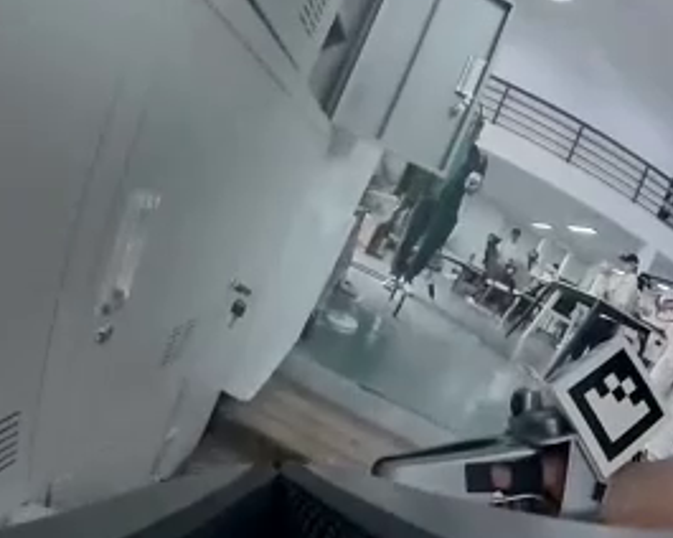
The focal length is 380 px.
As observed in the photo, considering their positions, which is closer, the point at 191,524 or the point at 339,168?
the point at 191,524

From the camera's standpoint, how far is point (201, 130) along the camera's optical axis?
30.6cm

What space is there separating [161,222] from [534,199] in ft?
20.507

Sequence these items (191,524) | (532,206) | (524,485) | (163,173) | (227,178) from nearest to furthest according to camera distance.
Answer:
(191,524), (524,485), (163,173), (227,178), (532,206)

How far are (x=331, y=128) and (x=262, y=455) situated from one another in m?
0.865

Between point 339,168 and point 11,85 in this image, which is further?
point 339,168

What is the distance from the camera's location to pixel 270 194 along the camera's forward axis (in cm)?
57.7

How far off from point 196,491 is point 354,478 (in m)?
0.042

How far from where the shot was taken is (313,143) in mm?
681

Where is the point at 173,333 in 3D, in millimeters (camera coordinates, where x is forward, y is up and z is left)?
(449, -83, 203)

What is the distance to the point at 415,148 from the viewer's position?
0.794 meters

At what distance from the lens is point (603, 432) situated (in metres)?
0.212

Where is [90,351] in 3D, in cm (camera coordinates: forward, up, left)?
(28.1, -7.3, 20.9)

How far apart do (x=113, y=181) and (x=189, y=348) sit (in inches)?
14.30

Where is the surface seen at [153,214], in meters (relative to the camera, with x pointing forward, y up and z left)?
(0.292, 0.046, 0.151)

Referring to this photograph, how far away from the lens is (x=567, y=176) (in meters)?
5.634

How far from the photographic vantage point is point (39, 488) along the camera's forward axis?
10.60 inches

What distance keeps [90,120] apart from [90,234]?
0.082 meters

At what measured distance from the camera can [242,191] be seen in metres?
0.464

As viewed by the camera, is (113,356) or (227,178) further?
(227,178)

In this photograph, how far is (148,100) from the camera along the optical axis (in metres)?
0.222

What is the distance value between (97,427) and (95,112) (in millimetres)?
336

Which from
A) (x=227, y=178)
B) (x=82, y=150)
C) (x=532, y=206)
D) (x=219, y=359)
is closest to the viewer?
(x=82, y=150)
